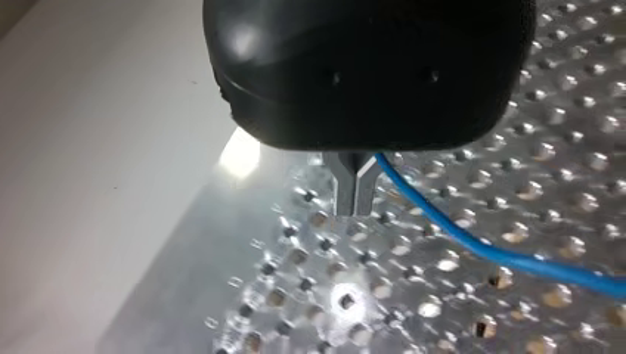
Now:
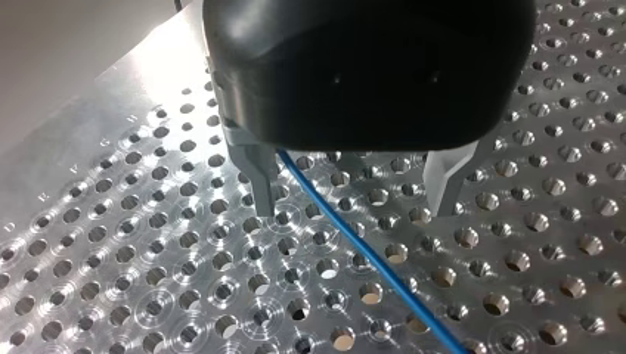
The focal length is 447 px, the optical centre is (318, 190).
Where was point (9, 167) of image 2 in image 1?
[203, 220]
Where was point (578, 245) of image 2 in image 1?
out of view
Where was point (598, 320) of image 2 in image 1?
out of view
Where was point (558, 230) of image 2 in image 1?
out of view
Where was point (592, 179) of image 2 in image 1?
out of view
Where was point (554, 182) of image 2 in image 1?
out of view
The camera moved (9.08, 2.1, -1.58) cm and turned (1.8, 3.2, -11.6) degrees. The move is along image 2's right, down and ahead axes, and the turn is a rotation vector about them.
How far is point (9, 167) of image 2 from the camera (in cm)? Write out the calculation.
Same point in image 1: (203, 220)
Lens distortion: small
Without the rotation = (203, 220) rotated by (-1.8, -3.2, 11.6) degrees = (171, 208)
Disparity in x = 171 - 9 = 162 px
Pixels from centre = 171 - 318 = -147 px
Depth = (focal length * move right - pixels from centre * move ahead) / disparity = (447 * 9.08 - (-147) * (-1.58)) / 162 = (4058.76 - 232.26) / 162 = 3826.5 / 162 = 23.6 cm
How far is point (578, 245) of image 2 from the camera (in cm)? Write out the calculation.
Same point in image 1: out of view, so can't triangulate
Estimated depth ~ 17.2 cm
